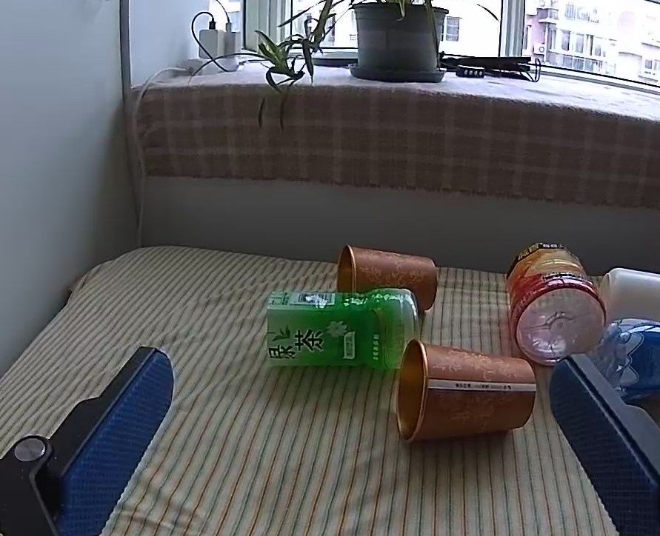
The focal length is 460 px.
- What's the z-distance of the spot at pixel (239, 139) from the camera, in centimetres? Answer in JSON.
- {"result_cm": 58.8}
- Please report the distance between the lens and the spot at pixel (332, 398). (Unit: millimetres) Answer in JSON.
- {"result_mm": 341}
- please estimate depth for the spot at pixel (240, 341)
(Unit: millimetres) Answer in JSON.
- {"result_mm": 401}
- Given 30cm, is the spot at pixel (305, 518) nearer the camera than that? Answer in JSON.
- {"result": true}
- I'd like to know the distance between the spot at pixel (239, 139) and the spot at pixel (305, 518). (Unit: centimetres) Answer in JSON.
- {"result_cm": 48.1}
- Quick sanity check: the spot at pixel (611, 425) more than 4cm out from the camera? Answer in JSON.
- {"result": true}
